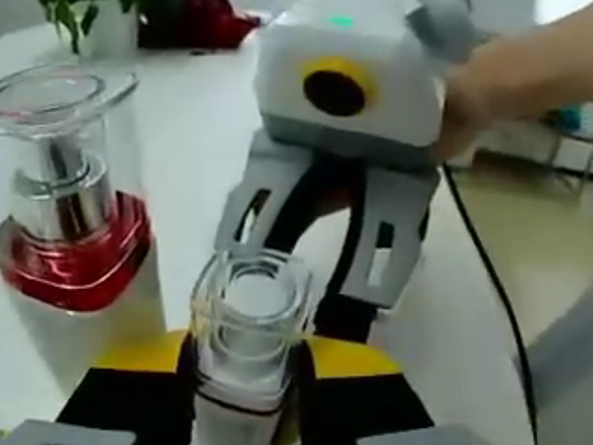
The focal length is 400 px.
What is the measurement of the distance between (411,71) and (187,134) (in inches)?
14.17

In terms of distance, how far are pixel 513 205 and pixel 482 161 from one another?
540 mm

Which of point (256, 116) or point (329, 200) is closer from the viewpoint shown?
point (329, 200)

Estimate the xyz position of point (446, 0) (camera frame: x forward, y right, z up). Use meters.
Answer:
(0.120, 0.058, 0.077)

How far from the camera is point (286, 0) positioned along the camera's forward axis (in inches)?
46.76

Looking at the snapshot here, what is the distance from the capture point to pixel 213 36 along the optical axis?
81.2 centimetres

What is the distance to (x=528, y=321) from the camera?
1.358 metres

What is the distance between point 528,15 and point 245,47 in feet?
6.811

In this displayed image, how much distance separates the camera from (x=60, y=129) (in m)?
0.066

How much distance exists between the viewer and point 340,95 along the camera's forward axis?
13.4 centimetres

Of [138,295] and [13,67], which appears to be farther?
[13,67]

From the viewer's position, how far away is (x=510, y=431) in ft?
0.601

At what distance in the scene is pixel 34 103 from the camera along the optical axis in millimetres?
66

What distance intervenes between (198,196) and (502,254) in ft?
5.643

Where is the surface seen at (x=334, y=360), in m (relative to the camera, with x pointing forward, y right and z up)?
(0.100, 0.011, -0.037)

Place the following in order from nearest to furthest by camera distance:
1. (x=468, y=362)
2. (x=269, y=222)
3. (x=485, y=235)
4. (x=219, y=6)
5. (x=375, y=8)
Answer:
(x=375, y=8) < (x=269, y=222) < (x=468, y=362) < (x=219, y=6) < (x=485, y=235)

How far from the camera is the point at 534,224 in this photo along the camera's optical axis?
6.256 feet

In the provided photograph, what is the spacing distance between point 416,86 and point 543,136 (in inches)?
108.55

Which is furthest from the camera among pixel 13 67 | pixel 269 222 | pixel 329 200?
pixel 13 67

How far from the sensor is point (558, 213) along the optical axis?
203.0 centimetres

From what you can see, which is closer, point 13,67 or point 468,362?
point 468,362

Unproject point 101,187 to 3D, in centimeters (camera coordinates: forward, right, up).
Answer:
(8.3, -4.5, 0.7)

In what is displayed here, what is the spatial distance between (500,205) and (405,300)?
2.066 m
